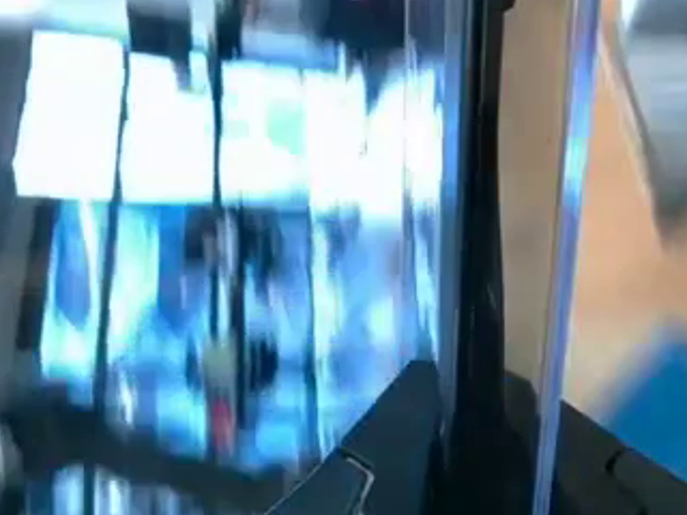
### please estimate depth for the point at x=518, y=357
Approximately 0.07 metres.

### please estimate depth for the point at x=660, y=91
Approximately 0.37 metres.

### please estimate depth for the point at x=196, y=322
Approximately 3.50 metres.

